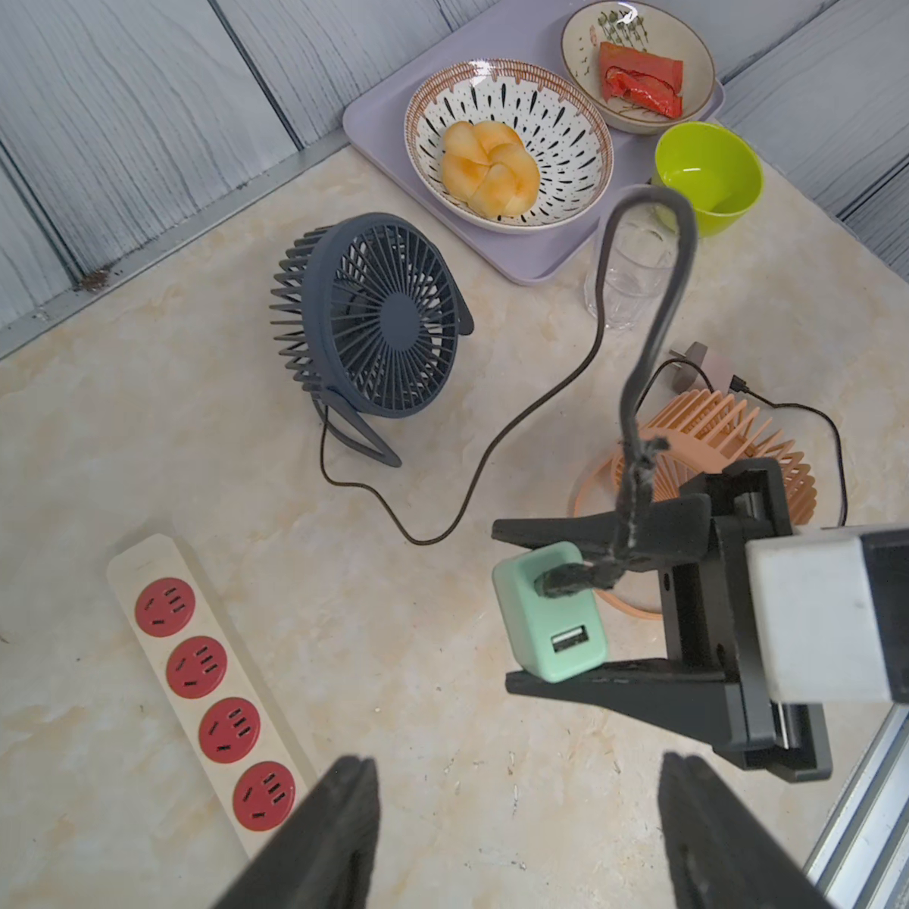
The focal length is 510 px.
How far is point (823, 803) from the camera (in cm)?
39.0
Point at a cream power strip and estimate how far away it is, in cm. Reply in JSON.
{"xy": [252, 759], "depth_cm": 32.8}
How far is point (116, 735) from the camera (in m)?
0.341
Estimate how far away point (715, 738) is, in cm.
16.7
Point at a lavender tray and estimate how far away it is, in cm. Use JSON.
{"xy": [529, 260], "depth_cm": 48.8}
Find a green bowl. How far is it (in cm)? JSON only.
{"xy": [707, 162], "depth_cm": 52.9}
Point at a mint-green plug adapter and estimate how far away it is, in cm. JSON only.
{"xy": [555, 629], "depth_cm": 17.1}
